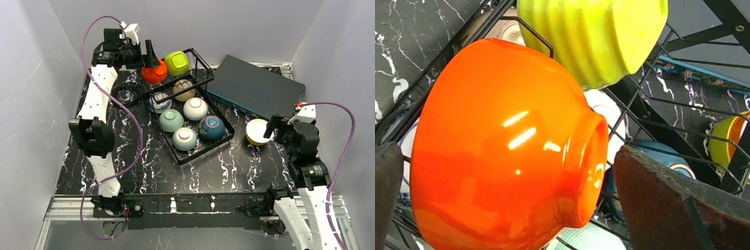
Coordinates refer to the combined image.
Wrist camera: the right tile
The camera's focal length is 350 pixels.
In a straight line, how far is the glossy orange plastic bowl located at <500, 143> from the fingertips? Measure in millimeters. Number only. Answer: 18
